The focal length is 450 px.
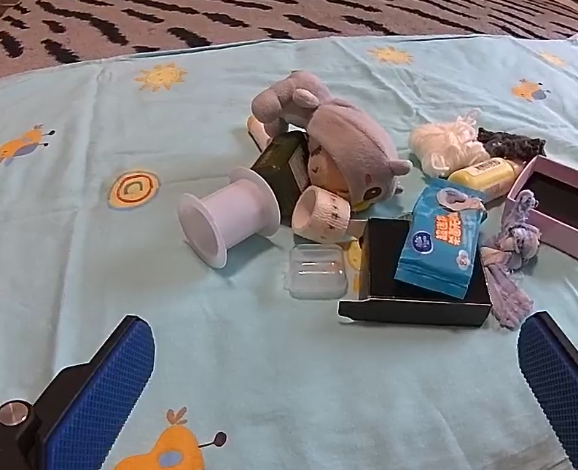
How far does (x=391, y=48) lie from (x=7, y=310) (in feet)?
1.73

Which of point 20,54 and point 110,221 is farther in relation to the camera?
point 20,54

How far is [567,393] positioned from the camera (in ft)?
0.26

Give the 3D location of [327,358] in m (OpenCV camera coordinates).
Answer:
(0.019, 0.065, 0.231)

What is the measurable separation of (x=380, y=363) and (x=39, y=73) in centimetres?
54.4

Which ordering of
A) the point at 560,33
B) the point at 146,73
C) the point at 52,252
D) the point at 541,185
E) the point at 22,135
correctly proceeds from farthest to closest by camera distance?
the point at 560,33, the point at 146,73, the point at 22,135, the point at 541,185, the point at 52,252

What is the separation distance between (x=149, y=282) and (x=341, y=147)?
0.15 metres

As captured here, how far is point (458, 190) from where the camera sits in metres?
0.28

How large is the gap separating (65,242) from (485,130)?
374 millimetres

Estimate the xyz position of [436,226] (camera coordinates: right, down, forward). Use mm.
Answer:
(82, -4, 242)

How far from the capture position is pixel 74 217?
310 mm

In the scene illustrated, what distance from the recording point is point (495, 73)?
0.51 metres

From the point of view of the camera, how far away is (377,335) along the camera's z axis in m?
0.24

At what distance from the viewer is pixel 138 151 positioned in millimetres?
373

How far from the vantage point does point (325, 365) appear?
0.748ft

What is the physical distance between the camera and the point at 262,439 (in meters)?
0.20

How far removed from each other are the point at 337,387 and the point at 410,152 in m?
0.23

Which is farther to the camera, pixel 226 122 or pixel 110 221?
pixel 226 122

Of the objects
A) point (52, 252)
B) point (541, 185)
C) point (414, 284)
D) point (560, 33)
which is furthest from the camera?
point (560, 33)

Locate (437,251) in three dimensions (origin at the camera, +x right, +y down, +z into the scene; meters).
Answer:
(0.079, 0.010, 0.230)

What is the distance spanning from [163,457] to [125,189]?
209 millimetres

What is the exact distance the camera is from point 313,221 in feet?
0.91

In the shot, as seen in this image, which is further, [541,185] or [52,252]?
[541,185]
